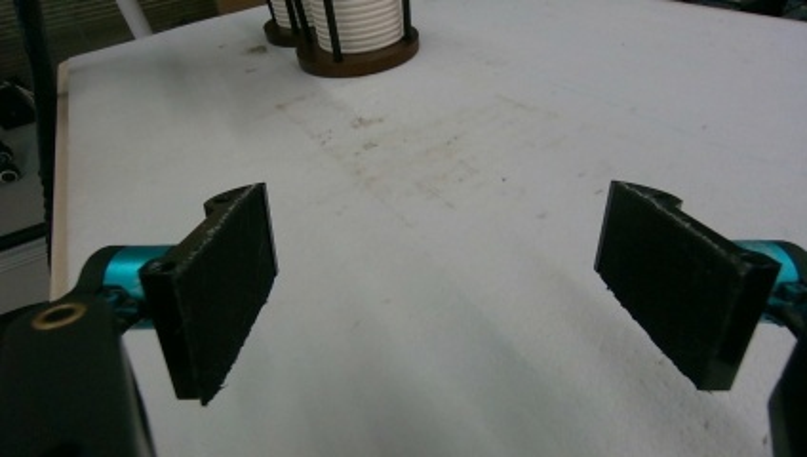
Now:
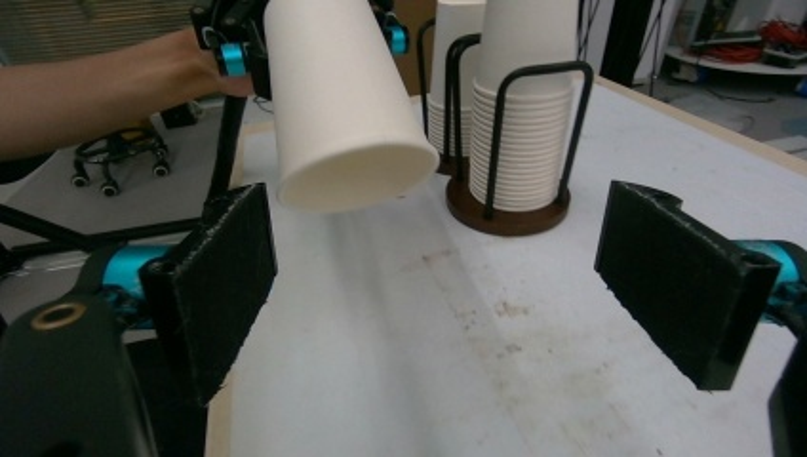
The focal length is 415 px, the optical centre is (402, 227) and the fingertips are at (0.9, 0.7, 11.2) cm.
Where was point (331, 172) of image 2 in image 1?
out of view
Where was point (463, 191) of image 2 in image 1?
[314, 48]
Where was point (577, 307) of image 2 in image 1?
[429, 107]
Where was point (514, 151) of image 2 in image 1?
out of view
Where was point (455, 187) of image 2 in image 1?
[307, 48]
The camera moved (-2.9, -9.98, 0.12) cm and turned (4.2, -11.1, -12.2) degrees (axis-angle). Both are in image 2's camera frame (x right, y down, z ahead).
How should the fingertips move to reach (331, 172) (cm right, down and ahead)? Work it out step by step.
In image 1: out of view, so can't triangulate
Estimated depth ≈ 16.0 cm
Right of the camera = (x - centre x) · depth / focal length = (331 - 402) · 16.0 / 415 = -2.7 cm
Down from the camera = (y - centre y) · depth / focal length = (172 - 227) · 16.0 / 415 = -2.1 cm
Offset = (right, down, depth) - fingertips = (-2.7, -2.1, 16.0) - (0.9, 0.7, 11.2) = (-3.6, -2.8, 4.8) cm
Between the fingers? no
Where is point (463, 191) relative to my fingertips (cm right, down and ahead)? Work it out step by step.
In image 1: (314, 48)
Lens distortion: small
Corrected for the turn = (314, 48) rotated by (-4.2, 11.1, 12.2) degrees = (431, 79)
Disparity in y = 79 - 191 = -112 px
Pixels from centre = 79 - 227 = -148 px
Depth = (focal length · move down - pixels from centre · move ahead) / disparity = (415 · (-9.98) - (-148) · 0.12) / (-112) = (-4141.7 - (-17.76)) / (-112) = -4123.94 / (-112) = 36.8 cm
Right of the camera = (x - centre x) · depth / focal length = (463 - 402) · 36.8 / 415 = 5.4 cm
Down from the camera = (y - centre y) · depth / focal length = (191 - 227) · 36.8 / 415 = -3.2 cm
Offset = (right, down, depth) - fingertips = (5.4, -3.2, 36.8) - (0.9, 0.7, 11.2) = (4.5, -3.9, 25.6) cm
Between the fingers? no
